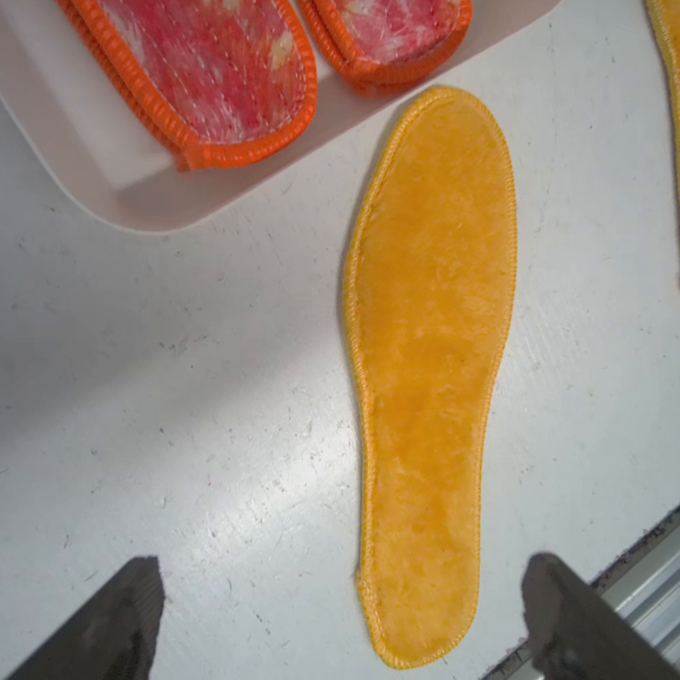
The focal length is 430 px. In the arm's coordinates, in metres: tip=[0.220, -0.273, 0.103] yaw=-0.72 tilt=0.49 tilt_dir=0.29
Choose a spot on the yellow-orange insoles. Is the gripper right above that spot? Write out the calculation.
Yellow-orange insoles: at (428, 373)
Going straight down, the gripper lands at: (254, 428)
Error right in the picture ≈ 0.075 m
Error up in the picture ≈ 0.021 m
Picture right, in the arm's axes = (cos(yaw), sin(yaw)) = (cos(-0.72), sin(-0.72)) = (0.752, -0.659)
Picture up, in the arm's axes = (-sin(yaw), cos(yaw)) = (0.659, 0.752)
Move = error right * picture right + error up * picture up = 0.075 * (0.752, -0.659) + 0.021 * (0.659, 0.752) = (0.070, -0.034) m
New position = tip + move = (0.220, -0.273) + (0.070, -0.034) = (0.290, -0.307) m
Length of the move = sqrt(0.070^2 + (-0.034)^2) = 0.078 m
Lined up (within 0.02 m)? 0.078 >= 0.02, so no
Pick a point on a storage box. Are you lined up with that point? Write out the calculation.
Storage box: at (93, 171)
Going straight down, the gripper lands at: (254, 428)
Error right in the picture ≈ -0.058 m
Error up in the picture ≈ 0.095 m
Picture right, in the arm's axes = (cos(yaw), sin(yaw)) = (cos(-0.72), sin(-0.72)) = (0.752, -0.659)
Picture up, in the arm's axes = (-sin(yaw), cos(yaw)) = (0.659, 0.752)
Move = error right * picture right + error up * picture up = -0.058 * (0.752, -0.659) + 0.095 * (0.659, 0.752) = (0.019, 0.110) m
New position = tip + move = (0.220, -0.273) + (0.019, 0.110) = (0.239, -0.163) m
Length of the move = sqrt(0.019^2 + 0.110^2) = 0.112 m
Lined up (within 0.02 m)? 0.112 >= 0.02, so no
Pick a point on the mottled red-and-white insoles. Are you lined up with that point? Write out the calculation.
Mottled red-and-white insoles: at (200, 23)
Going straight down, the gripper lands at: (254, 428)
Error right in the picture ≈ -0.021 m
Error up in the picture ≈ 0.135 m
Picture right, in the arm's axes = (cos(yaw), sin(yaw)) = (cos(-0.72), sin(-0.72)) = (0.752, -0.659)
Picture up, in the arm's axes = (-sin(yaw), cos(yaw)) = (0.659, 0.752)
Move = error right * picture right + error up * picture up = -0.021 * (0.752, -0.659) + 0.135 * (0.659, 0.752) = (0.073, 0.115) m
New position = tip + move = (0.220, -0.273) + (0.073, 0.115) = (0.293, -0.158) m
Length of the move = sqrt(0.073^2 + 0.115^2) = 0.136 m
Lined up (within 0.02 m)? 0.136 >= 0.02, so no
